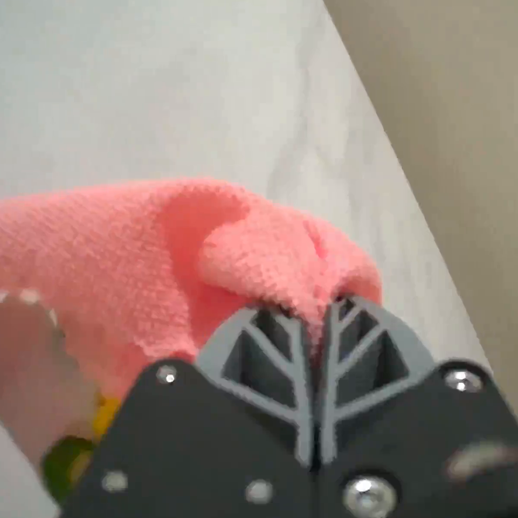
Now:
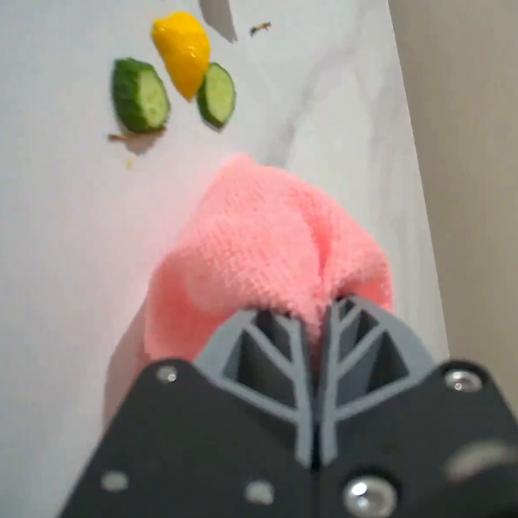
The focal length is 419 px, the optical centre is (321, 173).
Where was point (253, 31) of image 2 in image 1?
hidden
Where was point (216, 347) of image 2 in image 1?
on the gripper
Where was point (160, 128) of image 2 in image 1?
hidden
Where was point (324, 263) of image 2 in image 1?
moved
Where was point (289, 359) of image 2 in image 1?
on the gripper
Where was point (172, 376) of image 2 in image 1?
on the gripper
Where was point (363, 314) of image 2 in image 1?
on the gripper
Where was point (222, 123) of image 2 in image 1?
hidden
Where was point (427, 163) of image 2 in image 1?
[416, 166]
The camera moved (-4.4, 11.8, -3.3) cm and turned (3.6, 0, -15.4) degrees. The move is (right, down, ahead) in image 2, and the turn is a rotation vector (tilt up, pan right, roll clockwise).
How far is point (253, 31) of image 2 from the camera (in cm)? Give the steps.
Same point in image 1: hidden, so can't triangulate
Depth ≈ 25.8 cm
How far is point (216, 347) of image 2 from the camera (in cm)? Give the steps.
Same point in image 1: it moves with the camera, so can't triangulate
Depth ≈ 8.2 cm
